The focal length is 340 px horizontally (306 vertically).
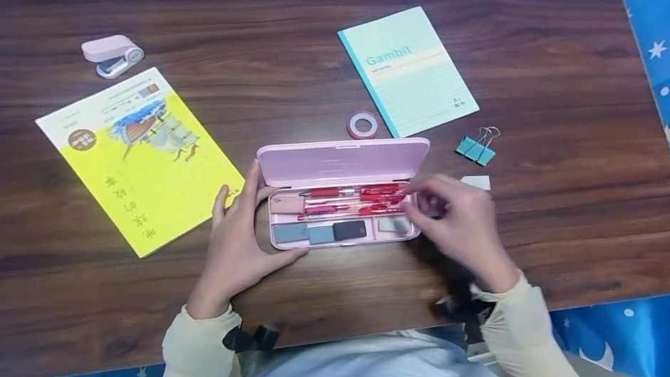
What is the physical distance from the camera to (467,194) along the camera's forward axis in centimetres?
35.7

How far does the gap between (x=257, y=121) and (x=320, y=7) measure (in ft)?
0.75

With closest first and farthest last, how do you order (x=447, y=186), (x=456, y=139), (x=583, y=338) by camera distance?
(x=447, y=186)
(x=456, y=139)
(x=583, y=338)

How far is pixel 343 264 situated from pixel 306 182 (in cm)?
13.2

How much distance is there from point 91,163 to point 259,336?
0.33 meters

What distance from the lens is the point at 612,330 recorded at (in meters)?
0.61

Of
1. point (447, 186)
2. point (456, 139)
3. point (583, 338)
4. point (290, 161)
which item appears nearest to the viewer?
point (447, 186)

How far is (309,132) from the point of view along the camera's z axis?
500mm

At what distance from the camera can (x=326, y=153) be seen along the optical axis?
448 millimetres

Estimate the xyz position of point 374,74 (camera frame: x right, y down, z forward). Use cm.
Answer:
(5.9, -18.9, 51.8)

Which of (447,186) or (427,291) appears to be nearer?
(447,186)

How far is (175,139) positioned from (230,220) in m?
0.17

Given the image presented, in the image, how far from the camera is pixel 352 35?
53.5 centimetres

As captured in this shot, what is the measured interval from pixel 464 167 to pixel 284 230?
0.28 metres

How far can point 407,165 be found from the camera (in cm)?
46.8

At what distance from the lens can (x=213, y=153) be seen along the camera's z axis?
47.5 centimetres

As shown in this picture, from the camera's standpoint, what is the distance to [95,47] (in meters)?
0.45

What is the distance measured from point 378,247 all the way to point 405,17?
0.40 meters

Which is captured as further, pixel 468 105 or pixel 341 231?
pixel 468 105

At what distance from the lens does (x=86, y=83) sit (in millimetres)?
491

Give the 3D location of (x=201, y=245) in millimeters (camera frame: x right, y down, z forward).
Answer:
(-175, 84, 454)

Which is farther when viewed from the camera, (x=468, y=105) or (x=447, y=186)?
(x=468, y=105)

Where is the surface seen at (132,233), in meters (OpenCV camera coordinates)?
(-0.258, 0.064, 0.443)
